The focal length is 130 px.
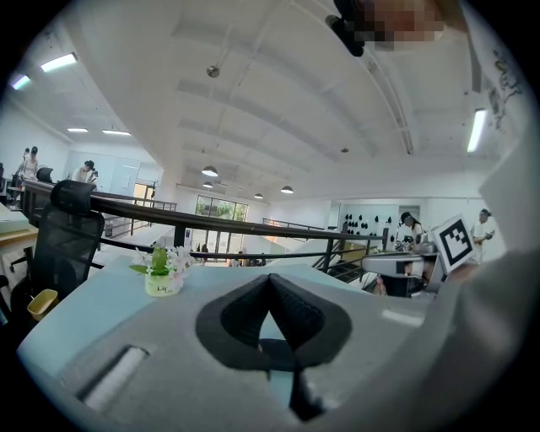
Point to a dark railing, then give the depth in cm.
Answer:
(252,226), 86.6 cm

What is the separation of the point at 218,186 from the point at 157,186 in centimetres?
320.7

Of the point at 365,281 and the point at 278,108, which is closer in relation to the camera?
the point at 365,281

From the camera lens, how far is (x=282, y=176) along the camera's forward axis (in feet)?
21.43

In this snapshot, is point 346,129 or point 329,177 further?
point 329,177

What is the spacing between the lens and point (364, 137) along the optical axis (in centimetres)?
288.2

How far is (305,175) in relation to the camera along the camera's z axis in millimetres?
6151

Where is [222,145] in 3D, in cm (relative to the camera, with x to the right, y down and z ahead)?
(-184.6, -263.2, 453.8)

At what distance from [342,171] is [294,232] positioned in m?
4.80

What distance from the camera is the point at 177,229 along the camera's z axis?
0.64 m

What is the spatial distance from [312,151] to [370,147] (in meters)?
2.00

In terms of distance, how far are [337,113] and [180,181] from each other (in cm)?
717.6

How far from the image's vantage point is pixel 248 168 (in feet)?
19.92

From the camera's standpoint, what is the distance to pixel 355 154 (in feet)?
12.46

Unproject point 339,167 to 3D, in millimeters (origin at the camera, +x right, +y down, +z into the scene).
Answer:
(2878, -1835, 4691)

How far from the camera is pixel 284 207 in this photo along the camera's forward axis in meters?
6.89

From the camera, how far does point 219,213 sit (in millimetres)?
6650

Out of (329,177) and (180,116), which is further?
(329,177)
